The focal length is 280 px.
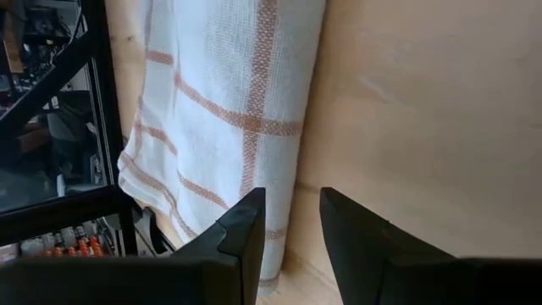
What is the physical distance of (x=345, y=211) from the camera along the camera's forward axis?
0.271 ft

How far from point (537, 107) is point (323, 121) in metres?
0.066

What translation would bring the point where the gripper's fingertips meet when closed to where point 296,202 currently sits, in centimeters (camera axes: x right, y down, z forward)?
(0.3, 0.7, 3.1)

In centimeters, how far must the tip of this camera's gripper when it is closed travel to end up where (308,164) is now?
2.3

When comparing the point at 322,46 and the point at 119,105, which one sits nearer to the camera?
the point at 322,46

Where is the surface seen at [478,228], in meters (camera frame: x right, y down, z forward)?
(0.061, 0.023, 0.079)

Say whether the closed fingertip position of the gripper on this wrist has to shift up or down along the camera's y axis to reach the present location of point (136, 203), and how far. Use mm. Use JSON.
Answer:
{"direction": "down", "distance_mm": 60}

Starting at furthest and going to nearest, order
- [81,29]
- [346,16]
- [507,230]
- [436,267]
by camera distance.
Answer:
[81,29]
[346,16]
[507,230]
[436,267]

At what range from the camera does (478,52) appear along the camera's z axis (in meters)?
0.072

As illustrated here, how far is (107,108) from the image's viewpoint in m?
0.376

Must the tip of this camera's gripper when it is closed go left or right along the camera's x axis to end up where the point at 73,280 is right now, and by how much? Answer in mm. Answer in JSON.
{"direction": "left", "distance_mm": 35}

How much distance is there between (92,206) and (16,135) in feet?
0.432

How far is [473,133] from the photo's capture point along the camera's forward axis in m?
0.076

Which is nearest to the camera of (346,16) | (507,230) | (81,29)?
(507,230)

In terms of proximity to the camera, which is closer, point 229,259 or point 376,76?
point 229,259

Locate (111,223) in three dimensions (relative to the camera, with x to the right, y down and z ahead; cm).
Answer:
(-24.7, 11.2, 42.4)

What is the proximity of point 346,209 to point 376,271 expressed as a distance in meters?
0.021

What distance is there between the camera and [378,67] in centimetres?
9.3

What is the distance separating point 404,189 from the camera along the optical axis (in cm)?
9.4

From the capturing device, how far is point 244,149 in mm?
131

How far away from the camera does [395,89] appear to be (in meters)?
0.091

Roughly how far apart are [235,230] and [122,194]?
415 millimetres

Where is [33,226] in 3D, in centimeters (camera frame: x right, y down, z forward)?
(-30.3, 9.7, 34.8)

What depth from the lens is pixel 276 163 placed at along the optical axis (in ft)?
0.413

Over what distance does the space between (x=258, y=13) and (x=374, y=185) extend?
0.080 metres

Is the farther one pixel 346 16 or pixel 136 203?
pixel 136 203

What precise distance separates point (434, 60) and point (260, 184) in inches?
3.31
